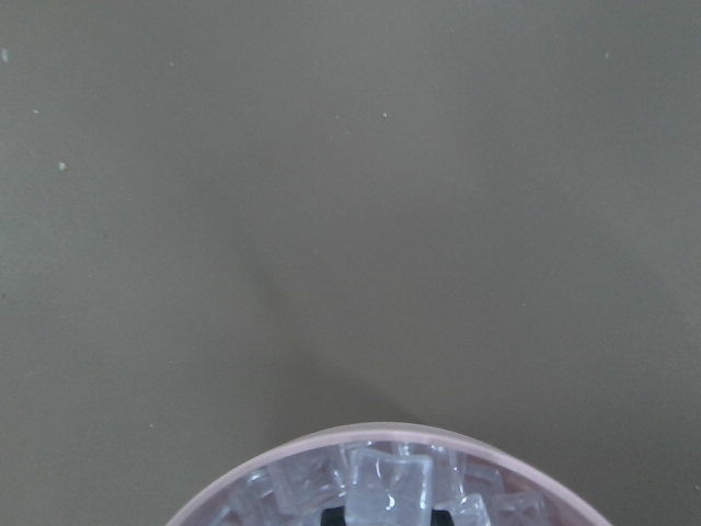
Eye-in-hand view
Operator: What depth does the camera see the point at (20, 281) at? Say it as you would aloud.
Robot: Twenty-eight centimetres
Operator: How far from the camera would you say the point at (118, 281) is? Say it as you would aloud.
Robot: Twenty-seven centimetres
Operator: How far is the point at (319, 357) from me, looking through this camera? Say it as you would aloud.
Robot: Twenty-six centimetres
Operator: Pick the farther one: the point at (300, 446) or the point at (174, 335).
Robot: The point at (174, 335)
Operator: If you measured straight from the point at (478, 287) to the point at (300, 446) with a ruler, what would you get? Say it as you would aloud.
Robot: Twelve centimetres
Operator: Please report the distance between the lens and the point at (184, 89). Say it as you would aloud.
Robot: Twenty-seven centimetres
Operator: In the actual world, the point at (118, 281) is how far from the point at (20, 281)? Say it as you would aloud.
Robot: Six centimetres
